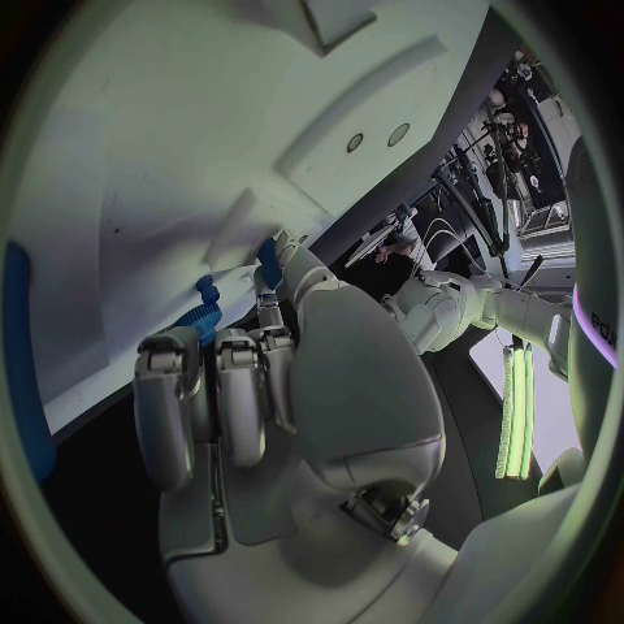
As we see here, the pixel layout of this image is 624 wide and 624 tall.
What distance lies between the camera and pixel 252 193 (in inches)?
3.14

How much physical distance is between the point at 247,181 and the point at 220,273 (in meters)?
0.076

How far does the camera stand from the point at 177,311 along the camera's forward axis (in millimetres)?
121

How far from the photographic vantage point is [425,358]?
7.715 ft

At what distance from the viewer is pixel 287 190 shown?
0.099m

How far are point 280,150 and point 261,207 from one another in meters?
0.027

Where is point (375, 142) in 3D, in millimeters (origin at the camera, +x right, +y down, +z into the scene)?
(47, -94, 94)

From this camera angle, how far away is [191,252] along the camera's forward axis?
0.275 ft

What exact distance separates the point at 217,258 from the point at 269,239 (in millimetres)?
41

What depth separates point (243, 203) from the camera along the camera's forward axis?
8.1cm

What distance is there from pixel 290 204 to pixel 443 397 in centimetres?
238.9

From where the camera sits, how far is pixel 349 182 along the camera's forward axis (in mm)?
131

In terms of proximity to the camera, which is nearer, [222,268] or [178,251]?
[178,251]

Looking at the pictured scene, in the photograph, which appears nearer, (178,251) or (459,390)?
(178,251)

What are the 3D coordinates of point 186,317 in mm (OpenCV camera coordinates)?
(-108, 4, 136)

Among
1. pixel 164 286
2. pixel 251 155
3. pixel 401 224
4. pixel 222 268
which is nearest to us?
pixel 251 155

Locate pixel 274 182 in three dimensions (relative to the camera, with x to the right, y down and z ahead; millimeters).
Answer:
(-18, -58, 86)

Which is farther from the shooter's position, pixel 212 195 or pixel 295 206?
pixel 295 206

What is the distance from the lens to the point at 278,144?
65 millimetres

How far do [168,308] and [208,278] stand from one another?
0.122 ft

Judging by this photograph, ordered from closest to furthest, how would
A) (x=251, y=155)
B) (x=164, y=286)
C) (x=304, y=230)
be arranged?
(x=251, y=155) < (x=164, y=286) < (x=304, y=230)

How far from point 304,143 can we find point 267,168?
21 mm

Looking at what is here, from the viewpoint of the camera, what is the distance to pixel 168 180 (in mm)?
42
